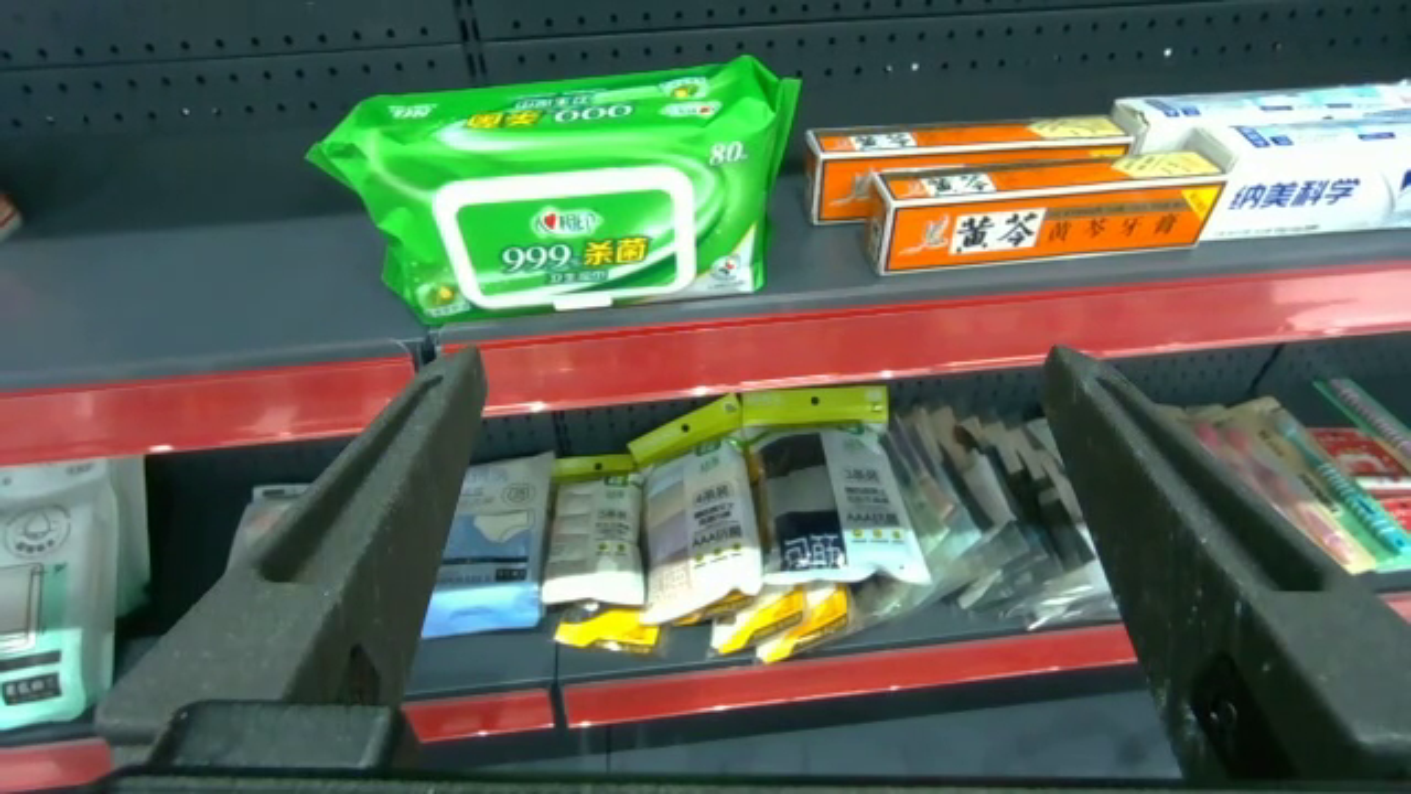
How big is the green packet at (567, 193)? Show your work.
Real size ≈ 18.8 cm
Edges: (371, 215), (776, 171)
Size in pixels = √((776 − 371)² + (215 − 171)²) = 407 px
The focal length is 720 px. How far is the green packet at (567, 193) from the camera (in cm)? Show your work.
Distance = focal length × real size ÷ size in pixels = 720 × 18.8 ÷ 407 = 33.3 cm
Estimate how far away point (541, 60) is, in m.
0.56
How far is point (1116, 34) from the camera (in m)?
0.60
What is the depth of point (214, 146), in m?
0.55
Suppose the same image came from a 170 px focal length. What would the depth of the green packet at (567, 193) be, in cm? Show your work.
Distance = focal length × real size ÷ size in pixels = 170 × 18.8 ÷ 407 = 7.9 cm
